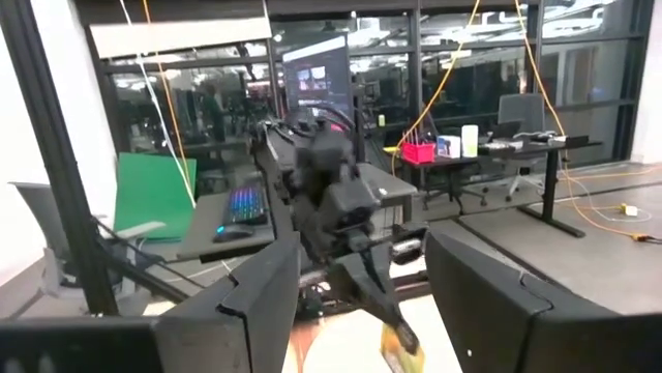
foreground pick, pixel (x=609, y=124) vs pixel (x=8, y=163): pixel (x=8, y=163)
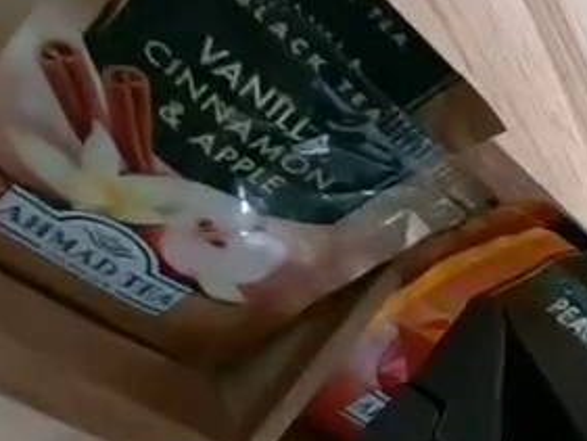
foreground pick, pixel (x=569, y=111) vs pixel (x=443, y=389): pixel (x=443, y=389)
